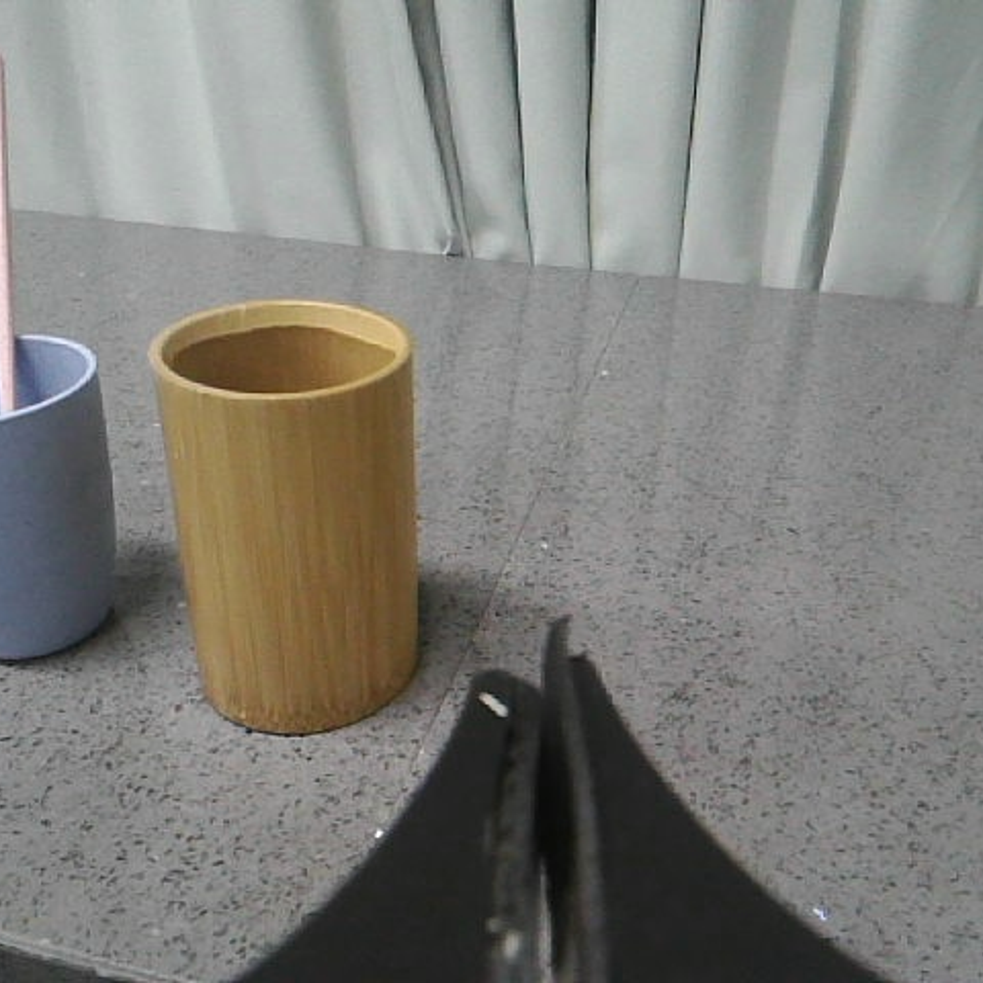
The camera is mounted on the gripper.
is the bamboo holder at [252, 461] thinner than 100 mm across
Yes.
